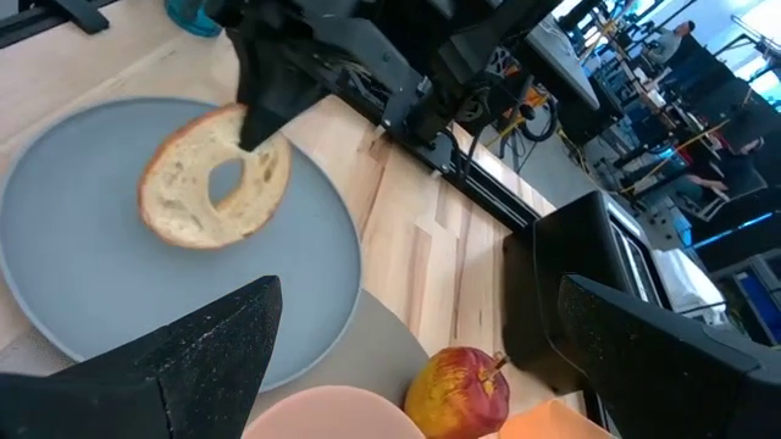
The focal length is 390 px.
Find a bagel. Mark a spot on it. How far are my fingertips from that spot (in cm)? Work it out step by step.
Where the fingertips would meet: pixel (425, 288), depth ≈ 10.9 cm
Bagel: pixel (197, 224), depth ≈ 27.4 cm
Ahead = object depth - fingertip depth = 27.4 - 10.9 = 16.5 cm
Right of the fingertips ≈ -14.4 cm
Down from the fingertips ≈ -1.6 cm
Total distance = √(ahead² + right² + down²) = √(16.5² + (-14.4)² + (-1.6)²) = 22.0 cm
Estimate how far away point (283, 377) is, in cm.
29.4
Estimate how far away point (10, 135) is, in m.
0.276
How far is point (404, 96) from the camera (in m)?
0.614
